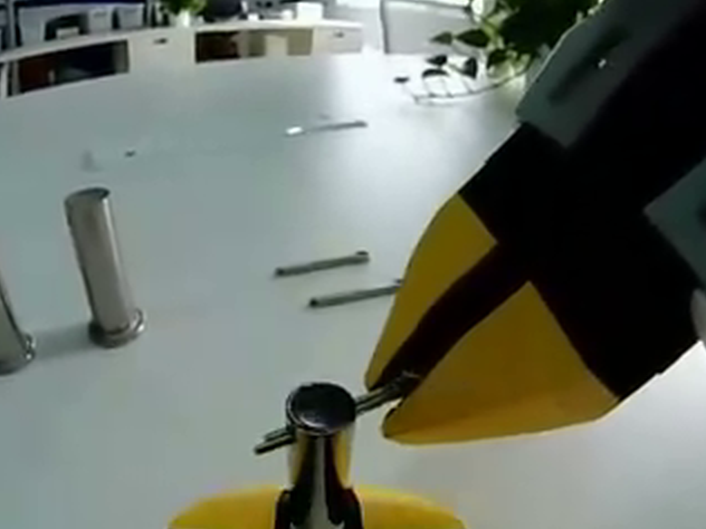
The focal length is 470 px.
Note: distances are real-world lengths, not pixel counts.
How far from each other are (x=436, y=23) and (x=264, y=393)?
1.71 m

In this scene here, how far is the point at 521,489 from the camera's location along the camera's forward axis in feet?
0.46

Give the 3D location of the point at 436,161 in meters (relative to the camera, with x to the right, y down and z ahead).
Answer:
(0.077, -0.094, 0.423)

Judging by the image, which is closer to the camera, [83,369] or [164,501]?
[164,501]

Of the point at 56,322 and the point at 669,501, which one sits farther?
the point at 56,322

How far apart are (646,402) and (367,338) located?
0.438 feet

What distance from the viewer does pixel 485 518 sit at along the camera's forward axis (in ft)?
0.43

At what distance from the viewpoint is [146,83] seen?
2.349ft

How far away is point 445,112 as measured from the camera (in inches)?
24.28

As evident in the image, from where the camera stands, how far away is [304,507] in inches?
3.92

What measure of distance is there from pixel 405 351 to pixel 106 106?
638 millimetres

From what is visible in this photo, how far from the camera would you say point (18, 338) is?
6.36 inches

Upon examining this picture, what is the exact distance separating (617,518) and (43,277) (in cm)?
28.9

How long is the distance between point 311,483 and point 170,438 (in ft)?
0.25

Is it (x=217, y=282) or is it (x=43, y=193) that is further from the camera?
(x=43, y=193)

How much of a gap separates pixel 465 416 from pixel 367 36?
13.489 feet

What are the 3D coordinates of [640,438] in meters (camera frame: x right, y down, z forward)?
(0.121, 0.070, 0.161)

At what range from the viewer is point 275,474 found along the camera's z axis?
14.1 cm

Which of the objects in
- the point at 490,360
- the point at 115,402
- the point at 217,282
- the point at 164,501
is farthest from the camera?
the point at 217,282

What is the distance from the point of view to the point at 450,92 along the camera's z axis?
73.9 centimetres

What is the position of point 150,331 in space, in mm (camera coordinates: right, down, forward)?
(-89, 29, 195)

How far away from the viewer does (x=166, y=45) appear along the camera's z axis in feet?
7.70

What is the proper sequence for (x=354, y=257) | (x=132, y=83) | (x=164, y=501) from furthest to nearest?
(x=132, y=83) → (x=354, y=257) → (x=164, y=501)
